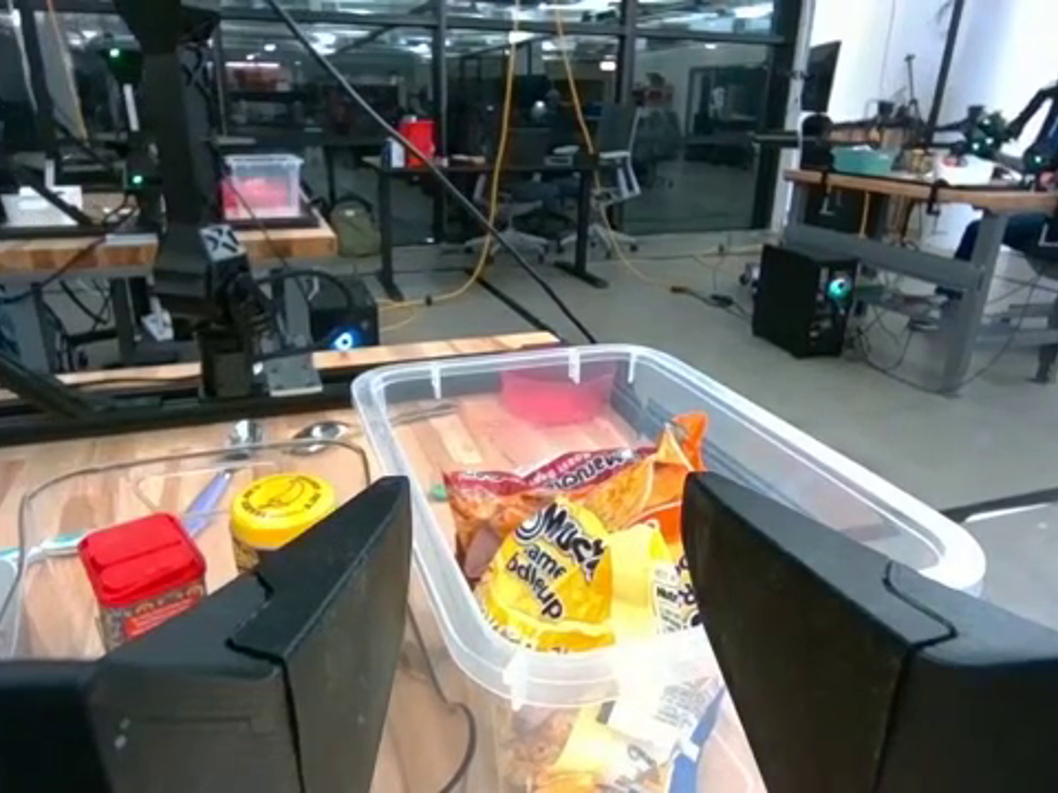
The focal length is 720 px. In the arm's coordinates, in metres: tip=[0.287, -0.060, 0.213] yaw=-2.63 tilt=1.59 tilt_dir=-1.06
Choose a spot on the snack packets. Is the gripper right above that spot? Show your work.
Snack packets: pixel (563, 549)
Spot straight below the gripper: below the image
Gap right in the image ≈ 0.014 m
Gap up in the image ≈ 0.141 m
Image right, in the arm's axes = (cos(yaw), sin(yaw)) = (cos(-2.63), sin(-2.63)) = (-0.872, -0.490)
Image up, in the arm's axes = (-sin(yaw), cos(yaw)) = (0.490, -0.872)
Move = gap right × image right + gap up × image up = 0.014 × (-0.872, -0.490) + 0.141 × (0.490, -0.872) = (0.057, -0.130) m
Target = tip + move = (0.287, -0.060) + (0.057, -0.130) = (0.344, -0.190) m
Length of the move = √(0.057² + (-0.130)²) = 0.142 m
Lined up (within 0.02 m)? 0.142 ≥ 0.02, so no
